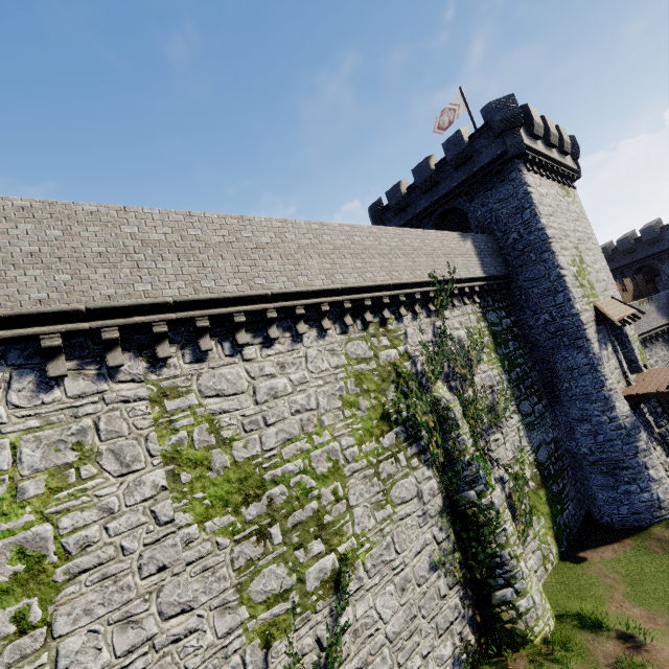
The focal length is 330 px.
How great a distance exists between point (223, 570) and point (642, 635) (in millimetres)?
13715

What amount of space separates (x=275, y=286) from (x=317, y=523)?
22.3 feet

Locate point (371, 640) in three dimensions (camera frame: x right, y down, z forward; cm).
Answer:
(102, 842, 921)

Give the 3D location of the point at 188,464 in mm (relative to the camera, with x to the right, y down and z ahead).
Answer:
(-3414, 3047, 7832)

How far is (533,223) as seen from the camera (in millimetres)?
18422

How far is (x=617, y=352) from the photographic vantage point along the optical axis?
19.0m

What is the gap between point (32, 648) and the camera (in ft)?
18.7

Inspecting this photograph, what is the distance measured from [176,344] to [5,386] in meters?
3.15

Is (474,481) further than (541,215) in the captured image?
No

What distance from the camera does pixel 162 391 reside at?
7.94 meters

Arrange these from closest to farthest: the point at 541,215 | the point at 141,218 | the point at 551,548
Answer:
the point at 141,218
the point at 551,548
the point at 541,215

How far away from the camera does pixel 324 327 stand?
1103 centimetres

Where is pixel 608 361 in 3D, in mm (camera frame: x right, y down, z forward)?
(14830, 1441, 18078)

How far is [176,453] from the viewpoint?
25.4ft

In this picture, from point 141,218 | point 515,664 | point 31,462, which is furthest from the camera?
point 515,664

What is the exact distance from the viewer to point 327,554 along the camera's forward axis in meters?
9.16

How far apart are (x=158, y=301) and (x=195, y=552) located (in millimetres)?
5747

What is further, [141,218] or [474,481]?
[474,481]

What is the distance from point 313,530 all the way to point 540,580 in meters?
11.9

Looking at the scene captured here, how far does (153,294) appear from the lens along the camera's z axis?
795cm

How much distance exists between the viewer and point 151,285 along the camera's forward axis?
26.1 feet

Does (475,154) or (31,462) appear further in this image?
(475,154)

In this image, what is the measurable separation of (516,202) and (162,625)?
74.5 ft
